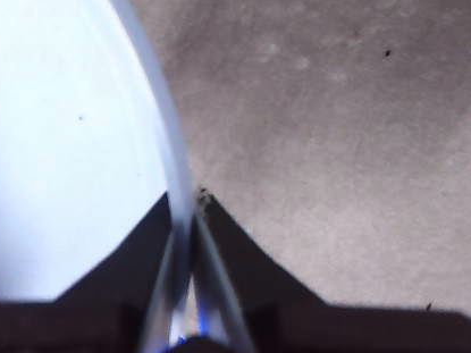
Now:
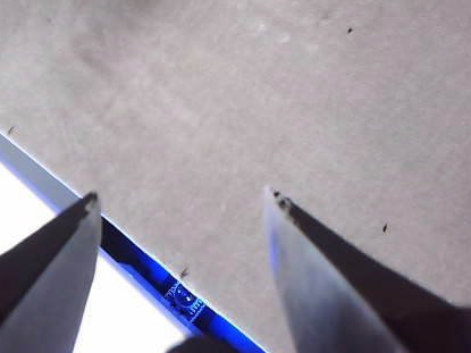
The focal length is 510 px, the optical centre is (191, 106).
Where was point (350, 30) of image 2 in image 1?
[387, 52]
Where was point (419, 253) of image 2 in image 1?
hidden
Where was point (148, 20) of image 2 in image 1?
hidden
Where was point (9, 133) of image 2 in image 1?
out of view
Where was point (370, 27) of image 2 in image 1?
[414, 49]
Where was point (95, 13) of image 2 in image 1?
hidden
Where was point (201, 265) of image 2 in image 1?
hidden
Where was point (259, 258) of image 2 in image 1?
hidden
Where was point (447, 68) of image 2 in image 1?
out of view
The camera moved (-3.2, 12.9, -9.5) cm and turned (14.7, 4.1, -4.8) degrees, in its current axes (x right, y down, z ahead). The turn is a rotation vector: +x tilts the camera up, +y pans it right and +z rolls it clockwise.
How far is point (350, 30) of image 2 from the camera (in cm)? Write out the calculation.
Match in image 1: (387, 52)
Lens distortion: small
Without the rotation = (387, 52) rotated by (-14.7, -4.1, 4.8) degrees = (346, 198)
Disparity in y = 198 - 30 = 168 px
Pixels from centre = 198 - 106 = 92 px
Depth = (focal length × move down - pixels from centre × move ahead) / disparity = (510 × 12.9 - 92 × (-9.5)) / 168 = (6579 - (-874)) / 168 = 7453 / 168 = 44.4 cm
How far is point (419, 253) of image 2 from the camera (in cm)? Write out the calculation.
Match in image 1: hidden, so can't triangulate
Depth by eye ≈ 38.3 cm
